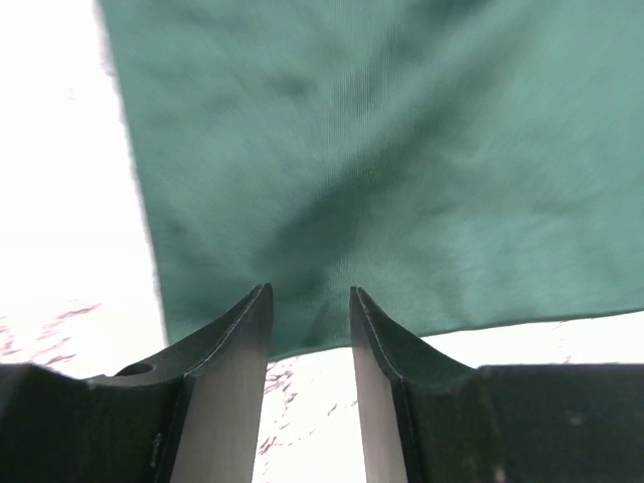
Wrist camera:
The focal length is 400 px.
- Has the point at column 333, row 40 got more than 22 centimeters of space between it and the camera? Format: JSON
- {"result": false}
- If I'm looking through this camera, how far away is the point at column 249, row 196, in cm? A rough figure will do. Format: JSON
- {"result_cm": 17}
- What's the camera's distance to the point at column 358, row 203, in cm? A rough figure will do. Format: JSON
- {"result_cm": 18}
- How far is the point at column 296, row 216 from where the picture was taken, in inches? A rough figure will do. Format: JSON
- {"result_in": 7}
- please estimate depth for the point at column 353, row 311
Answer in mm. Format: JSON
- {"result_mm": 140}
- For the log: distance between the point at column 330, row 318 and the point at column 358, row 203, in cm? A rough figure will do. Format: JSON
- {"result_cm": 6}
